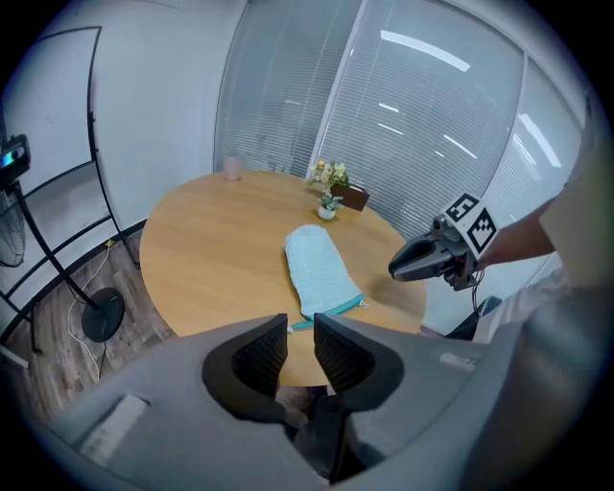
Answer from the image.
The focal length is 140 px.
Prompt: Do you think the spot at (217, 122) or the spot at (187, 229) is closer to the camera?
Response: the spot at (187, 229)

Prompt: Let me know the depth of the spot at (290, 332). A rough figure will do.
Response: 21 centimetres

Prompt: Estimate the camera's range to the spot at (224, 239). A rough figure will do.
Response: 32 centimetres

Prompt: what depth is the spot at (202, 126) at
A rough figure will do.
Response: 107 centimetres

